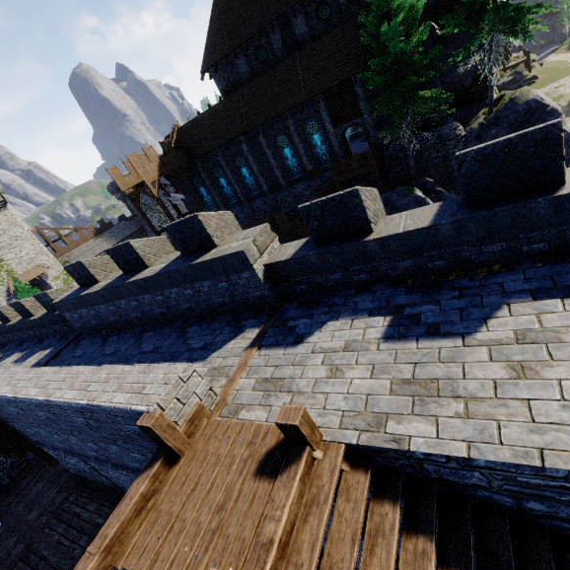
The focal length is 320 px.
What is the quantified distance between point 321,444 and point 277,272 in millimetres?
4158

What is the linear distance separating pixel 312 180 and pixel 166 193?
1332 cm

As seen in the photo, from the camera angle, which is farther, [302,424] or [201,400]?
[201,400]

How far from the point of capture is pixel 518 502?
3413mm

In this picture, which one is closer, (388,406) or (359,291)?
(388,406)

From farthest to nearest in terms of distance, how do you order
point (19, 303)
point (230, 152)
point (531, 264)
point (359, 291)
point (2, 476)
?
1. point (230, 152)
2. point (2, 476)
3. point (19, 303)
4. point (359, 291)
5. point (531, 264)

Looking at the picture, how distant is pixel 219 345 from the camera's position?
7540mm

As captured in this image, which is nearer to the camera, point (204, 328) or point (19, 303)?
point (204, 328)

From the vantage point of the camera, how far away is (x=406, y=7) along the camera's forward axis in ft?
53.3

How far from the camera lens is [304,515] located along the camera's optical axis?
3.60 meters

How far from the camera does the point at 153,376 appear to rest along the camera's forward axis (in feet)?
18.4

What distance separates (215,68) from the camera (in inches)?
1109

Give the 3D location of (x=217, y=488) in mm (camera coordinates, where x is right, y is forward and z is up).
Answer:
(-876, 4211, -2664)

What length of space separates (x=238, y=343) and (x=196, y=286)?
7.35 feet

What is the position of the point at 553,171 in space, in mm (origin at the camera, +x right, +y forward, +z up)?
(4011, 4526, 1702)

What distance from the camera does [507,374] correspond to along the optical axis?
3.80 m

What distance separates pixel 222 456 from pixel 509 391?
12.6 feet

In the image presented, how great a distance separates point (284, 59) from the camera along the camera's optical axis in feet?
85.2

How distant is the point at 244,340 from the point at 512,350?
5.06 meters

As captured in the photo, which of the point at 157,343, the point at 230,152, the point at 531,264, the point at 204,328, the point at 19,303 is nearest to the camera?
the point at 531,264

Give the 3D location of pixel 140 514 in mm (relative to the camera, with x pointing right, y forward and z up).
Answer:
(-1958, 4425, -3119)

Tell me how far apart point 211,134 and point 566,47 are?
246 ft

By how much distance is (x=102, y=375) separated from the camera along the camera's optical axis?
6.62 meters
